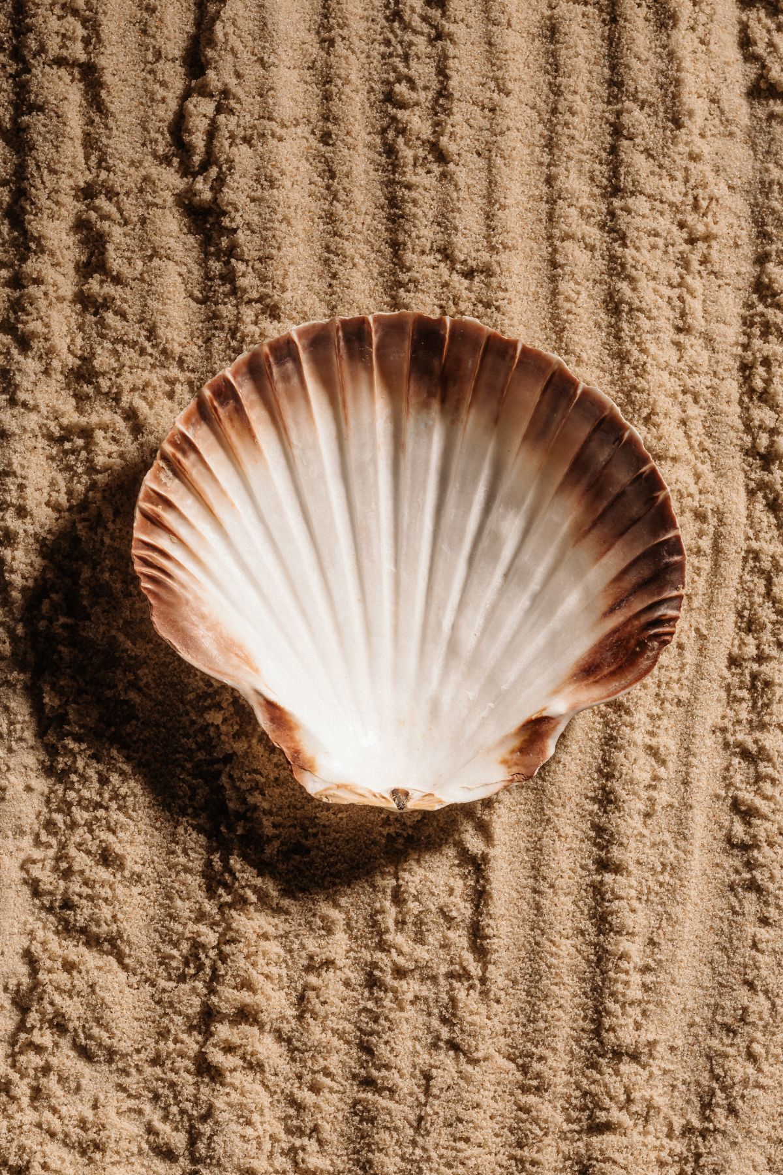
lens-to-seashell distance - 29.2 centimeters
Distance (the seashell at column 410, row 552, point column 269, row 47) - 11.0 centimeters
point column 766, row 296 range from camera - 30.6 centimeters
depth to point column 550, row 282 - 30.3 centimeters
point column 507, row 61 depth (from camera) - 30.4 centimeters
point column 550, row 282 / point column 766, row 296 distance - 4.6 centimeters
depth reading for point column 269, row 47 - 30.3 centimeters
